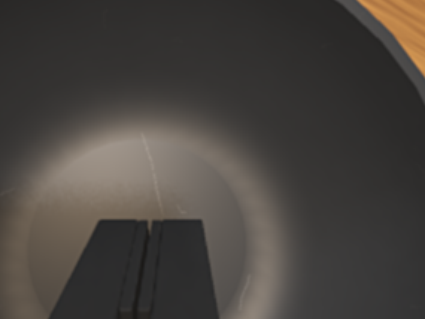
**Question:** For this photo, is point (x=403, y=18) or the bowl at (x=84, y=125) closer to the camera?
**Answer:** The bowl at (x=84, y=125) is nearer.

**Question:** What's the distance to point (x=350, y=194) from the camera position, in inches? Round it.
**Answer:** It's 5 inches away.

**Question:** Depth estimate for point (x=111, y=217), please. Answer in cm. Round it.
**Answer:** The depth is 13 centimeters.

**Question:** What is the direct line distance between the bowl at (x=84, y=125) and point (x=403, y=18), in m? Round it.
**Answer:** Just about 0.10 meters.

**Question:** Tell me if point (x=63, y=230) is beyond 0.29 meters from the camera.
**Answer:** no

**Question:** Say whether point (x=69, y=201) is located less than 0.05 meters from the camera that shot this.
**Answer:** no

